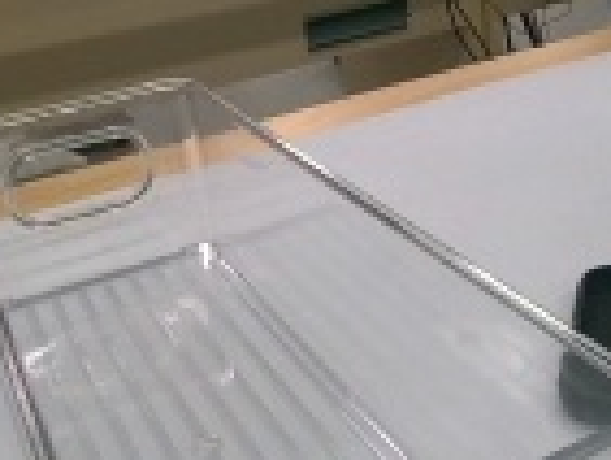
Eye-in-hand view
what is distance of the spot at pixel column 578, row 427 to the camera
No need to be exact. 19 cm
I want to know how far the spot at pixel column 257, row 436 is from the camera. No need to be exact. 28 cm
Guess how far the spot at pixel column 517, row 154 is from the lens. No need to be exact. 45 cm
